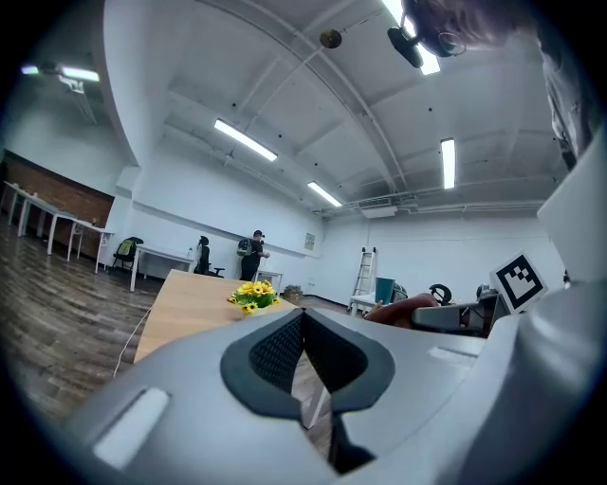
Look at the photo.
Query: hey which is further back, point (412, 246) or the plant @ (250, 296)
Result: point (412, 246)
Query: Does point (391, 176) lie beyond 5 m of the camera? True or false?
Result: false
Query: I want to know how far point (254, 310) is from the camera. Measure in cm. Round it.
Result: 44 cm
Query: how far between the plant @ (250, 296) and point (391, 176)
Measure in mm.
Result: 3563 mm
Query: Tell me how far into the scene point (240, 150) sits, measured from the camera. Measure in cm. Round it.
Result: 284 cm
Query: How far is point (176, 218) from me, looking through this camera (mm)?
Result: 2461 mm
